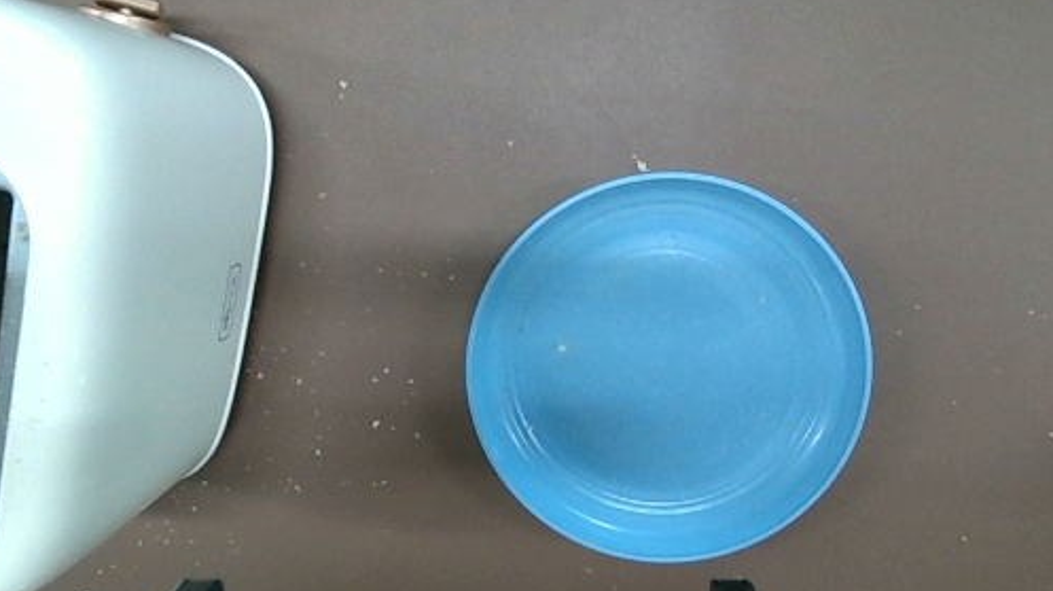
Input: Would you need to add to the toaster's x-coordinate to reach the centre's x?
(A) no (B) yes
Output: B
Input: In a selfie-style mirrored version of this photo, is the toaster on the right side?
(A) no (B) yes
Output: B
